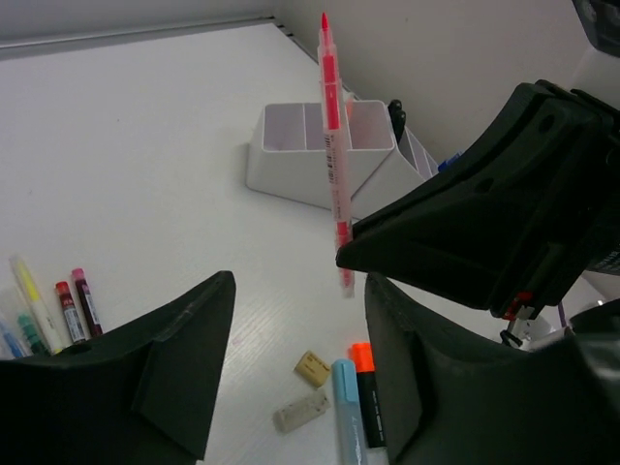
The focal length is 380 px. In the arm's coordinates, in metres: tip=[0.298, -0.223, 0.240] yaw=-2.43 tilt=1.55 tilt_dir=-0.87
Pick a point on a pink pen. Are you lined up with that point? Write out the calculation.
Pink pen: pixel (332, 104)
Spot straight below the gripper: (192, 415)
Error right in the image ≈ -0.002 m
Error up in the image ≈ 0.061 m
Image right, in the arm's axes = (cos(yaw), sin(yaw)) = (cos(-2.43), sin(-2.43)) = (-0.757, -0.653)
Image up, in the arm's axes = (-sin(yaw), cos(yaw)) = (0.653, -0.757)
Move = error right × image right + error up × image up = -0.002 × (-0.757, -0.653) + 0.061 × (0.653, -0.757) = (0.041, -0.045) m
Target = tip + move = (0.298, -0.223) + (0.041, -0.045) = (0.339, -0.268) m
Length of the move = √(0.041² + (-0.045)²) = 0.061 m
Lined up (within 0.02 m)? 0.061 ≥ 0.02, so no
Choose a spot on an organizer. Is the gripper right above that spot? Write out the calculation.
Organizer: pixel (287, 165)
Spot straight below the gripper: (192, 415)
Error right in the image ≈ 0.050 m
Error up in the image ≈ 0.272 m
Image right, in the arm's axes = (cos(yaw), sin(yaw)) = (cos(-2.43), sin(-2.43)) = (-0.757, -0.653)
Image up, in the arm's axes = (-sin(yaw), cos(yaw)) = (0.653, -0.757)
Move = error right × image right + error up × image up = 0.050 × (-0.757, -0.653) + 0.272 × (0.653, -0.757) = (0.140, -0.239) m
Target = tip + move = (0.298, -0.223) + (0.140, -0.239) = (0.438, -0.462) m
Length of the move = √(0.140² + (-0.239)²) = 0.277 m
Lined up (within 0.02 m)? 0.277 ≥ 0.02, so no
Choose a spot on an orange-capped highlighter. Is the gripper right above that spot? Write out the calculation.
Orange-capped highlighter: pixel (360, 351)
Spot straight below the gripper: (192, 415)
Error right in the image ≈ 0.167 m
Error up in the image ≈ 0.080 m
Image right, in the arm's axes = (cos(yaw), sin(yaw)) = (cos(-2.43), sin(-2.43)) = (-0.757, -0.653)
Image up, in the arm's axes = (-sin(yaw), cos(yaw)) = (0.653, -0.757)
Move = error right × image right + error up × image up = 0.167 × (-0.757, -0.653) + 0.080 × (0.653, -0.757) = (-0.074, -0.170) m
Target = tip + move = (0.298, -0.223) + (-0.074, -0.170) = (0.224, -0.393) m
Length of the move = √((-0.074)² + (-0.170)²) = 0.185 m
Lined up (within 0.02 m)? 0.185 ≥ 0.02, so no
